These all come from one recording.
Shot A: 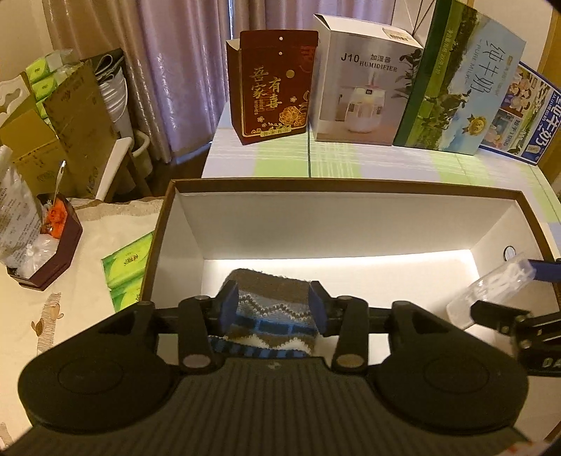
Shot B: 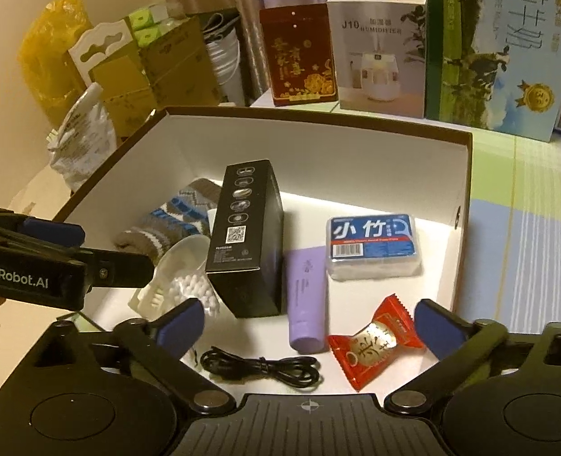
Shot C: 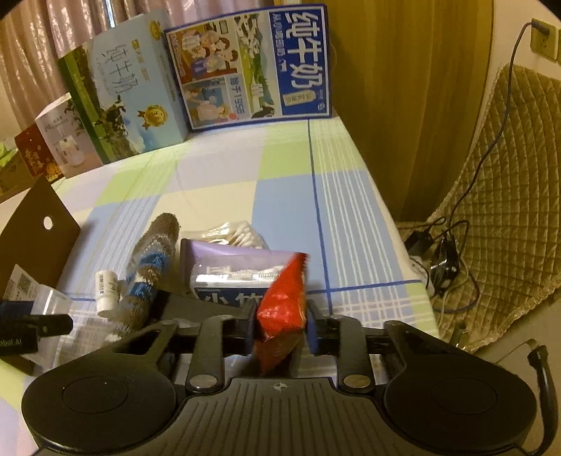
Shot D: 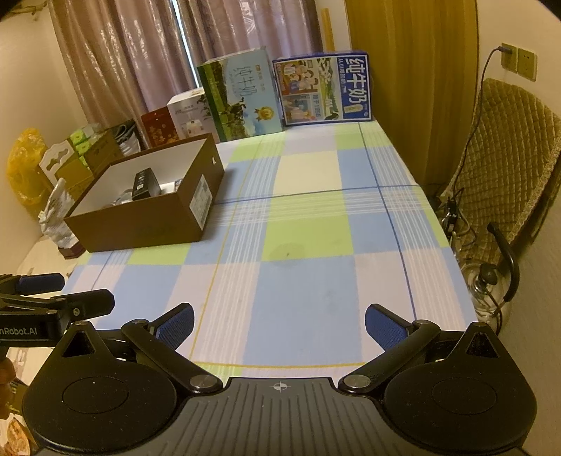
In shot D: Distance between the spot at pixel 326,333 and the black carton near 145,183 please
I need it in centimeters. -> 50.3 centimetres
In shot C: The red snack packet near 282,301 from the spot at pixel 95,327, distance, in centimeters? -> 23.8 centimetres
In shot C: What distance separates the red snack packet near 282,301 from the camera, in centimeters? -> 12.0 centimetres
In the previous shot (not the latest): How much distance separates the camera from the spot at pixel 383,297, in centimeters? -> 21.8 centimetres
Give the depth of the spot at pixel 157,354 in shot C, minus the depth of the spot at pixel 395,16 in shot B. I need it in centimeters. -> -28.4 centimetres
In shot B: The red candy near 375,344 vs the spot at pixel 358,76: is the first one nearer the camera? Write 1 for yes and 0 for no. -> 1
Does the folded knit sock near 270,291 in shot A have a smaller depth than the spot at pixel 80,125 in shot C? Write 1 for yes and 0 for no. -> 1
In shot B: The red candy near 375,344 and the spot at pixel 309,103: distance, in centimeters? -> 41.5 centimetres
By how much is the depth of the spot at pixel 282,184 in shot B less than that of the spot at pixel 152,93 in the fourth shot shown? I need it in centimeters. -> 105.2 centimetres
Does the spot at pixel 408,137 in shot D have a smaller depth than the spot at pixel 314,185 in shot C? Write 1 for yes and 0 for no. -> 0
